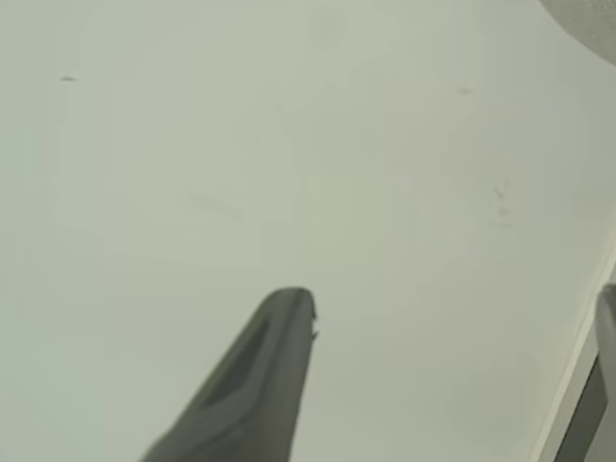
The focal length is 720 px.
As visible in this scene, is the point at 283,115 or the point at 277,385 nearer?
the point at 277,385

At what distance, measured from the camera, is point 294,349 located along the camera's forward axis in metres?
0.103

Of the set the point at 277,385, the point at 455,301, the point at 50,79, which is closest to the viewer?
the point at 277,385

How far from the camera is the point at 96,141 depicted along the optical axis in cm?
66.0

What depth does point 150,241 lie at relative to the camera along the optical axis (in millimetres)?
698

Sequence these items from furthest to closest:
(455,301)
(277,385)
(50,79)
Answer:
(455,301) → (50,79) → (277,385)

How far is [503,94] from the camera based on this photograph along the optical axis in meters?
0.639

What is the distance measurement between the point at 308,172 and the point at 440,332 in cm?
22.0

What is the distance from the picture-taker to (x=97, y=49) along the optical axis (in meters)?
0.629

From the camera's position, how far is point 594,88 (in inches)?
24.98

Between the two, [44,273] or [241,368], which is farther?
[44,273]

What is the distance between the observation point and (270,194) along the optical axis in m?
0.680

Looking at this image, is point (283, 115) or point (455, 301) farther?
point (455, 301)

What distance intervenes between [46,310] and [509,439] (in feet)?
1.656

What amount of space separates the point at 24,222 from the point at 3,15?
17.2 centimetres

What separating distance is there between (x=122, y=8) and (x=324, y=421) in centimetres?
44.6

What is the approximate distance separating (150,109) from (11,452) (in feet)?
1.297

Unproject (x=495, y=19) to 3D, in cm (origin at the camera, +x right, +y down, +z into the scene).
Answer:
(16.0, -18.3, 61.2)

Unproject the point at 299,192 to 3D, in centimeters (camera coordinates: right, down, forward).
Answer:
(-0.6, -3.4, 67.9)

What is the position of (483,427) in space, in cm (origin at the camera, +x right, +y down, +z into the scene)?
(19.9, 22.8, 79.8)

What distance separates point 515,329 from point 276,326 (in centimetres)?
68.1

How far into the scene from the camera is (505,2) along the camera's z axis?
60.7 cm

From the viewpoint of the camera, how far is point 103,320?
28.76 inches
